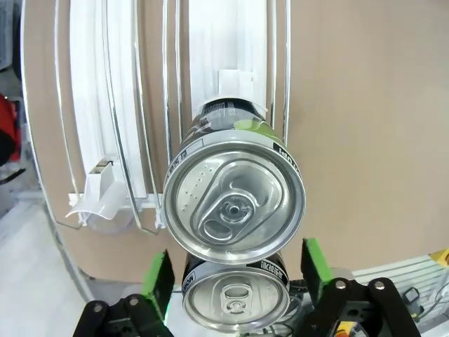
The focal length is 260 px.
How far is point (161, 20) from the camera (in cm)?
18.7
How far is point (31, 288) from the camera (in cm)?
103.5
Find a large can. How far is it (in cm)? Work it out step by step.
Pixel: (234, 199)
Opposite edges: (170, 230), (283, 145)
Size in the image = sqrt((283 - 170)^2 + (230 - 145)^2) = 141 px
Real size: about 5.4 cm
Depth = focal length * real size / size in the image = 260 * 5.4 / 141 = 10.0 cm
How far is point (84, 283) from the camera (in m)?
1.47
